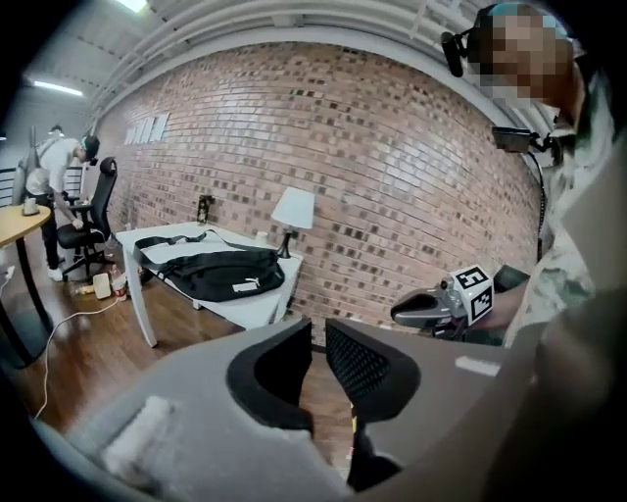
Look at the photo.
real distance the point at [224, 124] to the bag at [219, 273]: 107 cm
the bag at [219, 273] z-depth: 39 cm
viewer distance to the point at [179, 285]: 30 cm
the point at [243, 131] camera distance: 76 cm
the point at [324, 199] camera depth: 83 cm
